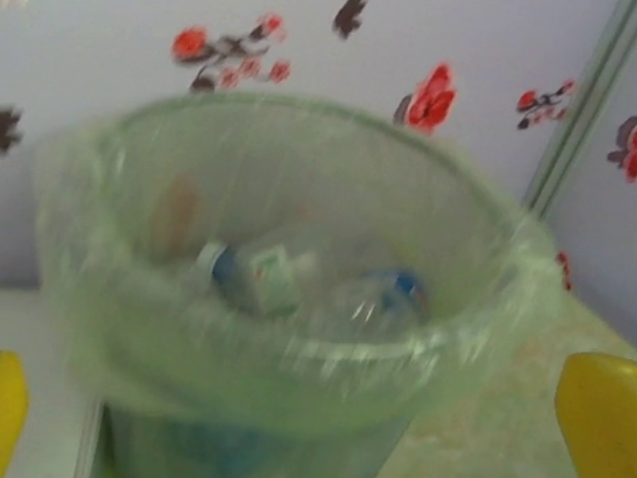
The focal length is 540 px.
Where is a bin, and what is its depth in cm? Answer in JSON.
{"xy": [239, 411], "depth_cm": 22.4}
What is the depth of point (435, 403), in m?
0.24
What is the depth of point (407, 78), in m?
0.60
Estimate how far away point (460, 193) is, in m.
0.37
